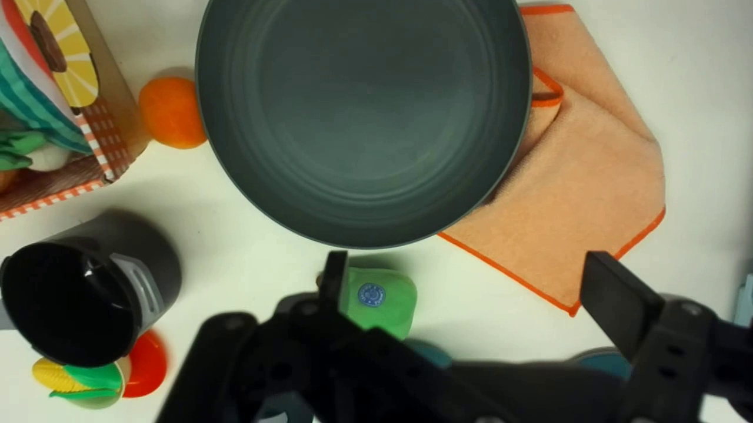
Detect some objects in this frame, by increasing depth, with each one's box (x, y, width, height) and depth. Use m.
1. fruit print box: [0, 0, 149, 220]; 0.251 m
2. orange fruit: [139, 77, 68, 72]; 0.326 m
3. dark gray pan: [196, 0, 336, 248]; 0.360 m
4. orange cloth: [440, 5, 225, 310]; 0.360 m
5. black pot: [0, 211, 181, 156]; 0.408 m
6. red toy tomato: [124, 330, 43, 68]; 0.440 m

